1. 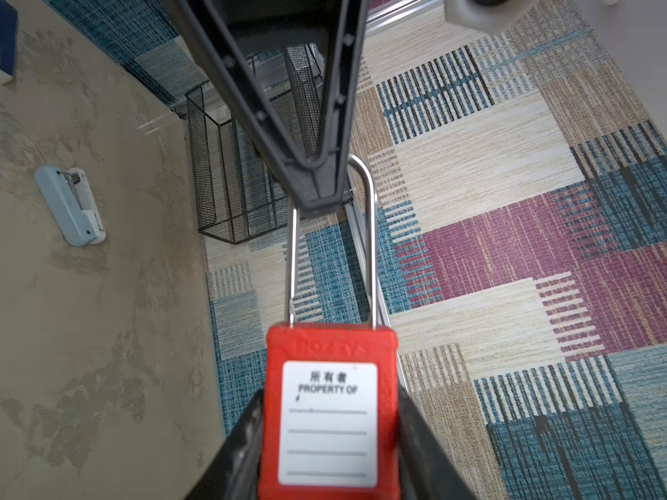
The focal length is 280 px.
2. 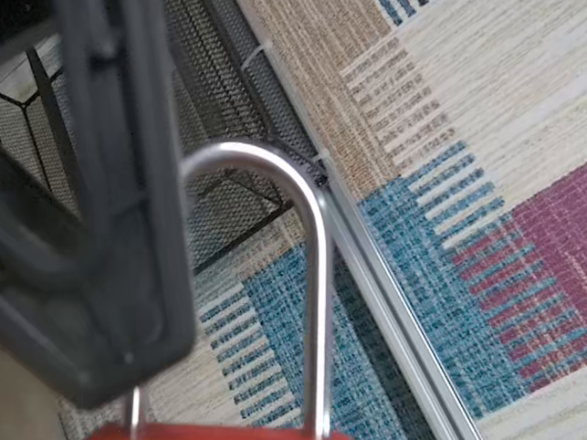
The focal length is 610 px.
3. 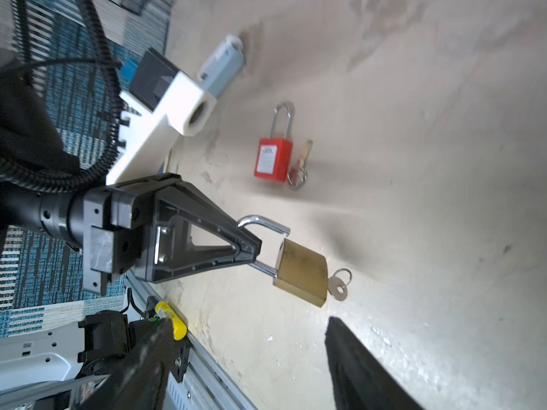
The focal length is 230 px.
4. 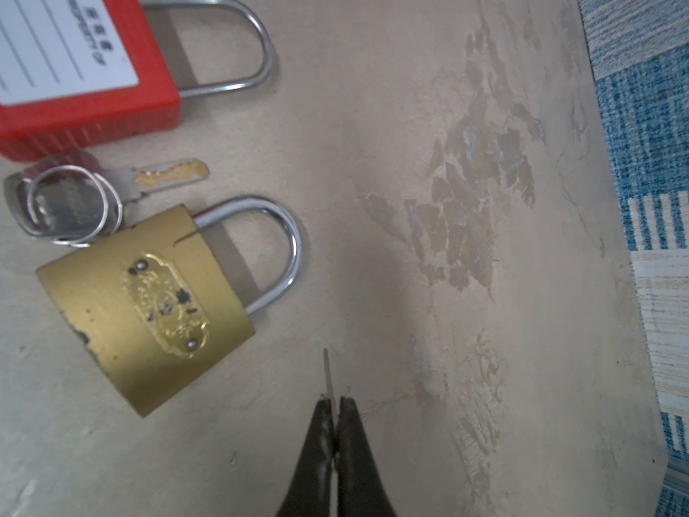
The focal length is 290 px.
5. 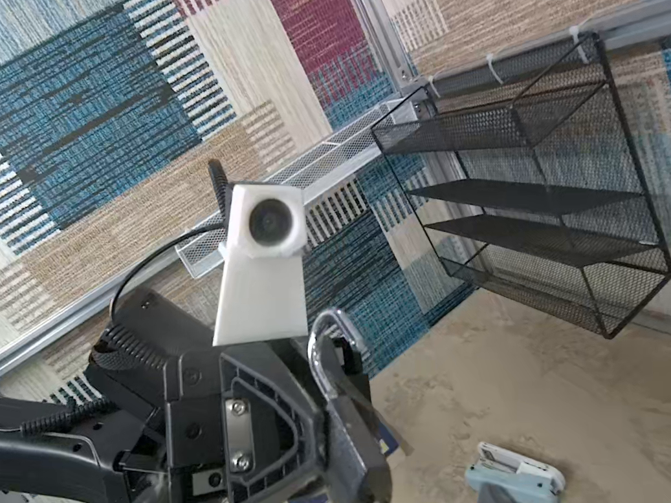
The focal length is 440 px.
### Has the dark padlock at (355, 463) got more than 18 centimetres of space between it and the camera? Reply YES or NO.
NO

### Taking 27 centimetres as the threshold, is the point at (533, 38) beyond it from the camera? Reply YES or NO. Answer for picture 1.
YES

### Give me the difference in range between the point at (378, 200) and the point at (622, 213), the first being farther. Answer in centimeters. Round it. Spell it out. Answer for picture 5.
thirty centimetres

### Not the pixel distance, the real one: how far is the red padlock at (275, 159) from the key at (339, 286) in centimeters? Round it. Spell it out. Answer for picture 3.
fourteen centimetres

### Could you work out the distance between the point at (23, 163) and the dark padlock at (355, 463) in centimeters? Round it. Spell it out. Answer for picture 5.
seventy-two centimetres

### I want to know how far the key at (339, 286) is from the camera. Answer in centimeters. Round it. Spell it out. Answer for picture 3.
twenty-two centimetres

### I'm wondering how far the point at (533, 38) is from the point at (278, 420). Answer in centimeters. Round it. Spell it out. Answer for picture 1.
eighty-three centimetres

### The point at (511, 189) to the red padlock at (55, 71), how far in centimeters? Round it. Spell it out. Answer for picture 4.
twenty-five centimetres

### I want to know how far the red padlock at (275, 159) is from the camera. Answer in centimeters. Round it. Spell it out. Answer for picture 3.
twenty-seven centimetres

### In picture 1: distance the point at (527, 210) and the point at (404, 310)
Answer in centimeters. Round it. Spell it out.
twenty-nine centimetres

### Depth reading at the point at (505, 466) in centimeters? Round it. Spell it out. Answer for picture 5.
fifty-two centimetres

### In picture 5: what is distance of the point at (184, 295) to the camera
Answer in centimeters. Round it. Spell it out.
seventy-five centimetres

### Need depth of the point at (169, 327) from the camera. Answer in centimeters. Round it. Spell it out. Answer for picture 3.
nine centimetres

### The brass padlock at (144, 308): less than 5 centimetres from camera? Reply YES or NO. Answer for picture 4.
NO

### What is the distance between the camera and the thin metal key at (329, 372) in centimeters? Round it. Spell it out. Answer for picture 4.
thirteen centimetres

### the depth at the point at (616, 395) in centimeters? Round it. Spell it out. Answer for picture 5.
fifty-five centimetres

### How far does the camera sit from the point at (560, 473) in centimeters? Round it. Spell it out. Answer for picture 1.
forty-seven centimetres

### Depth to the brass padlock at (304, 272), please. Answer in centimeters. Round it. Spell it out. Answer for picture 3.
eighteen centimetres

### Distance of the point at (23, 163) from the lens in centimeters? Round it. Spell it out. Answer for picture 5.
sixty-four centimetres

